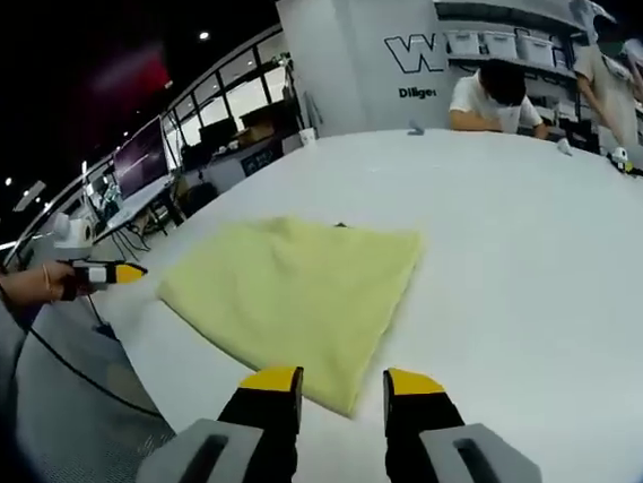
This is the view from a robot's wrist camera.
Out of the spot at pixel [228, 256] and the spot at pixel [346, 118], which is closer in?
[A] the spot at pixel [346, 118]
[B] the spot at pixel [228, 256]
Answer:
B
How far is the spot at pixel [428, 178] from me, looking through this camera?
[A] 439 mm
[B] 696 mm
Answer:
A
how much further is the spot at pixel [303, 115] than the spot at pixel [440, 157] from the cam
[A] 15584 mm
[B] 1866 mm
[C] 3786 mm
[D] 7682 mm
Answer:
B
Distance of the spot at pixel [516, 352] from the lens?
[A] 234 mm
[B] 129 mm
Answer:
B
